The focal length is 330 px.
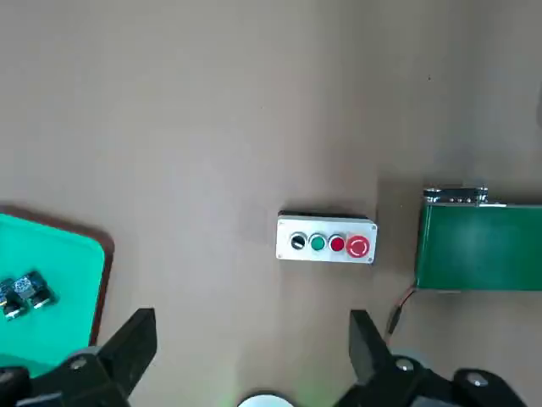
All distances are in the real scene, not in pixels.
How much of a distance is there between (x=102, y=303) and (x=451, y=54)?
0.80 metres

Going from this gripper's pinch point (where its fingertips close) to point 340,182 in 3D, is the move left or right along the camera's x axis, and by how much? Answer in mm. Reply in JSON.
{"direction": "right", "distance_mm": 135}

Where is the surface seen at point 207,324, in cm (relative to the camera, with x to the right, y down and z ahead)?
(-13.3, 23.7, 66.9)

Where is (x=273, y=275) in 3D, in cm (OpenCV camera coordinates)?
(0.3, 13.1, 64.6)

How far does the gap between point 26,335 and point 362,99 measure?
31.78 inches

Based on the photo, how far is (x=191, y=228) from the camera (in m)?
0.63

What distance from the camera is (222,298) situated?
657 millimetres

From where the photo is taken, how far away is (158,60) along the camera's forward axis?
0.57 m

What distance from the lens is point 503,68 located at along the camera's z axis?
1.850 feet

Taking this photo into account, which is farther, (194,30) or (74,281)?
(74,281)

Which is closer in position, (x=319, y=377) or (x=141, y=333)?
(x=141, y=333)

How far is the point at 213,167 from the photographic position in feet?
1.99

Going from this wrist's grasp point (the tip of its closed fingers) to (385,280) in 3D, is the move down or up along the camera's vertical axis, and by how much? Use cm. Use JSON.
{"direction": "down", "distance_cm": 9.1}

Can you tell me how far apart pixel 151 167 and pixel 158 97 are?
126 millimetres

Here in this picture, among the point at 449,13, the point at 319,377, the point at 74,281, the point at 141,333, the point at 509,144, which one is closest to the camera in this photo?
the point at 141,333

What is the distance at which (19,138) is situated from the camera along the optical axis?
60.1cm

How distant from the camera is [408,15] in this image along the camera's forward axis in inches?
21.66

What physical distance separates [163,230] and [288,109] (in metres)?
0.33

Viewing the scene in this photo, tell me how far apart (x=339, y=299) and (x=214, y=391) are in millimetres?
335

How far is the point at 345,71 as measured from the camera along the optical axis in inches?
22.43

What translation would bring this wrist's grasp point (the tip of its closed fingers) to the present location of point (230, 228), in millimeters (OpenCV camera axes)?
(-71, -12, 473)

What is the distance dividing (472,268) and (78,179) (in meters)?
0.73

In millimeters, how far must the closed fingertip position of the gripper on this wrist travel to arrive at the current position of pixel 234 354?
589

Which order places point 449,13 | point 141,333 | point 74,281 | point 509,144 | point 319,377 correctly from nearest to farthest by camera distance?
point 141,333 → point 449,13 → point 509,144 → point 74,281 → point 319,377

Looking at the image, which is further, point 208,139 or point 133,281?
point 133,281

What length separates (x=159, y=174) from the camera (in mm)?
610

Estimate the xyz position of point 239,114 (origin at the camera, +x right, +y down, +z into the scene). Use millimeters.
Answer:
(-59, -167, 587)
